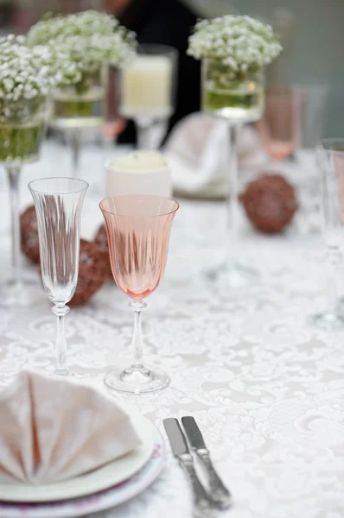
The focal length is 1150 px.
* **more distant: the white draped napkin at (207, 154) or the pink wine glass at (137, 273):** The white draped napkin.
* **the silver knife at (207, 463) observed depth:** 1.11 meters.
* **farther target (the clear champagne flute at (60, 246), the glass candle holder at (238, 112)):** The glass candle holder.
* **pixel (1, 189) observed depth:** 2.05 meters.
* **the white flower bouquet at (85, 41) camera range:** 1.67 meters.
